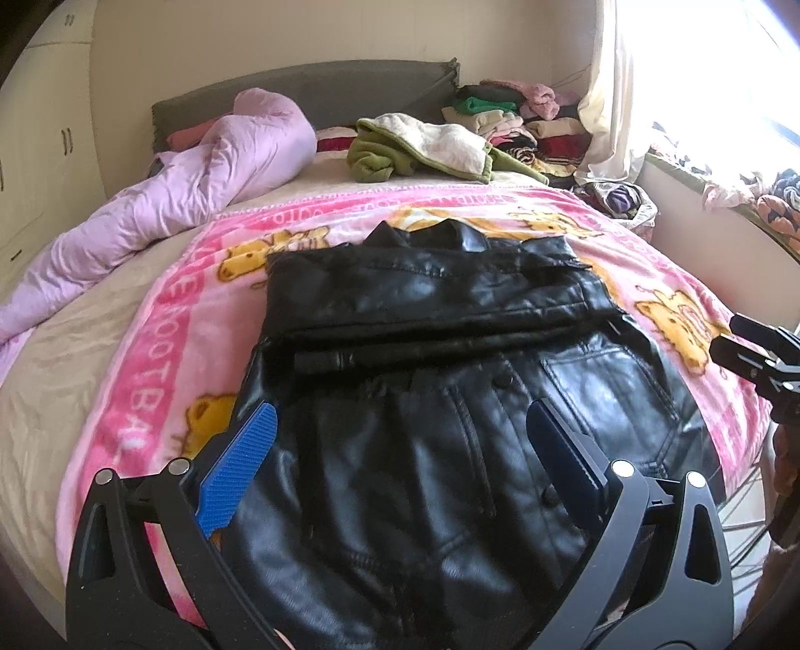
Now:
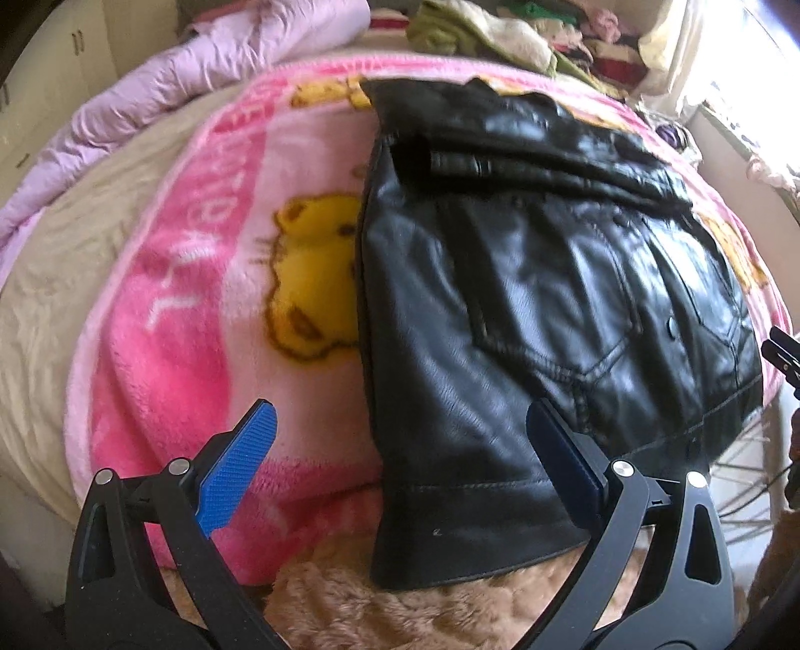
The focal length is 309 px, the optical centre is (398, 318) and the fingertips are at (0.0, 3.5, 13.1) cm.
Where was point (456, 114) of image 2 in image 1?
[329, 300]
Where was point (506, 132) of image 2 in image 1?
[381, 306]
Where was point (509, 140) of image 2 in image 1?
[377, 320]
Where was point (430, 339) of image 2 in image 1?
[262, 541]
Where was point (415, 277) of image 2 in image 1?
[260, 490]
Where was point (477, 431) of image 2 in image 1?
[286, 607]
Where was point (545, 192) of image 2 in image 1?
[415, 369]
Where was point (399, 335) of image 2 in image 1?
[240, 537]
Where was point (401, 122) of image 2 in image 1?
[276, 320]
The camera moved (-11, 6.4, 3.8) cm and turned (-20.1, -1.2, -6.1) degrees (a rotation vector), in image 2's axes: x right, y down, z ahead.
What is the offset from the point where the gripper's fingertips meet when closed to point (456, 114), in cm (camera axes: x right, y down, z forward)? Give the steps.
Match in image 1: (329, 300)
Lens distortion: too large to triangulate
Depth by eye ≈ 24.2 cm
Right of the camera ≈ 5.5 cm
Down from the camera ≈ -19.3 cm
Offset = (right, down, depth) - fingertips = (5.5, -19.3, 24.2) - (0.0, 3.5, 13.1) = (5.5, -22.8, 11.1) cm
Would closing now pinch that exact spot? no
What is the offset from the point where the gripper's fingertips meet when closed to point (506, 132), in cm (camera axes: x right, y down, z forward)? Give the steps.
Match in image 1: (381, 306)
Lens distortion: too large to triangulate
Depth by eye ≈ 24.0 cm
Right of the camera ≈ 10.2 cm
Down from the camera ≈ -17.6 cm
Offset = (right, down, depth) - fingertips = (10.2, -17.6, 24.0) - (0.0, 3.5, 13.1) = (10.2, -21.1, 10.9) cm
Would closing now pinch that exact spot? no
